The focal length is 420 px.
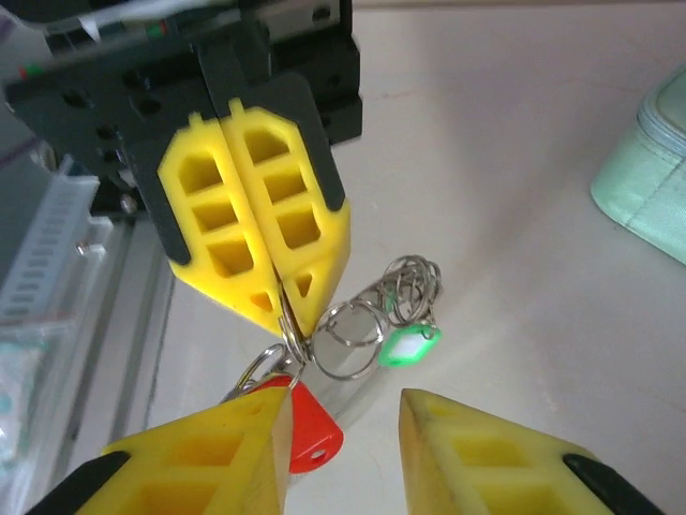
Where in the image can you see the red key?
(311, 428)

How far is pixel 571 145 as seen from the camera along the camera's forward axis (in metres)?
0.416

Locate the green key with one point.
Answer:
(411, 346)

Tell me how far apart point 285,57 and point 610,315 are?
296 millimetres

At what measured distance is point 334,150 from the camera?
0.412 metres

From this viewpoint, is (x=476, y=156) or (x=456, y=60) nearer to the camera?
(x=476, y=156)

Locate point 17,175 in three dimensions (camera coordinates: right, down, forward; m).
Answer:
(-0.304, -0.077, 0.392)

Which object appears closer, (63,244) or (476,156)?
(63,244)

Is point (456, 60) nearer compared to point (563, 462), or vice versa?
point (563, 462)

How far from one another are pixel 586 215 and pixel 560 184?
0.040m

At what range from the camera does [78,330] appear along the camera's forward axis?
0.301 metres

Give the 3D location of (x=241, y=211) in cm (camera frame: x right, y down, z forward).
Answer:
(-2.6, -1.2, 11.0)

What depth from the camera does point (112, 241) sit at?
0.347 metres

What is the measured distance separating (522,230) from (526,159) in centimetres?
9.1

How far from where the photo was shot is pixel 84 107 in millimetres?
117

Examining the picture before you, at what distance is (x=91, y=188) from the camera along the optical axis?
0.382m

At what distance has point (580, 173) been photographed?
1.292 feet

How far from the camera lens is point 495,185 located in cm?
38.5

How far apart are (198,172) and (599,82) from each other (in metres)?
0.527
